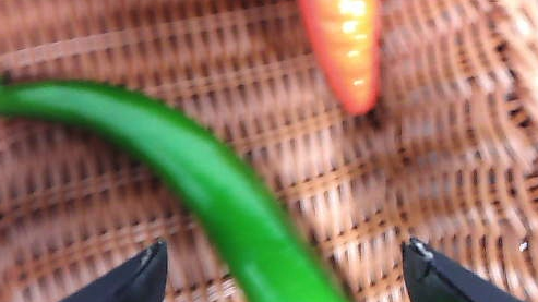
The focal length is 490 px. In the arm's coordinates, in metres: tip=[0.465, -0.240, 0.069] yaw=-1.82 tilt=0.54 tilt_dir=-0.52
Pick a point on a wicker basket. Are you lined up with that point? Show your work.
Wicker basket: pixel (444, 144)
Going straight down, the gripper lands at: (281, 255)
Gap right in the image: about 0.056 m
Gap up in the image: about 0.035 m
Image right, in the arm's axes = (cos(yaw), sin(yaw)) = (cos(-1.82), sin(-1.82)) = (-0.247, -0.969)
Image up, in the arm's axes = (-sin(yaw), cos(yaw)) = (0.969, -0.247)
Move = gap right * image right + gap up * image up = 0.056 * (-0.247, -0.969) + 0.035 * (0.969, -0.247) = (0.020, -0.063) m
New position = tip + move = (0.465, -0.240) + (0.020, -0.063) = (0.485, -0.303) m
Distance to move = sqrt(0.020^2 + (-0.063)^2) = 0.066 m
Lined up (within 0.02 m)? 0.066 >= 0.02, so no
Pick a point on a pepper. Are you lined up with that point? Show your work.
Pepper: pixel (248, 222)
Going straight down, the gripper lands at: (281, 255)
Gap right in the image: about -0.010 m
Gap up in the image: about 0.010 m
Image right, in the arm's axes = (cos(yaw), sin(yaw)) = (cos(-1.82), sin(-1.82)) = (-0.247, -0.969)
Image up, in the arm's axes = (-sin(yaw), cos(yaw)) = (0.969, -0.247)
Move = gap right * image right + gap up * image up = -0.010 * (-0.247, -0.969) + 0.010 * (0.969, -0.247) = (0.012, 0.007) m
New position = tip + move = (0.465, -0.240) + (0.012, 0.007) = (0.477, -0.233) m
Distance to move = sqrt(0.012^2 + 0.007^2) = 0.014 m
Lined up (within 0.02 m)? 0.014 < 0.02, so yes
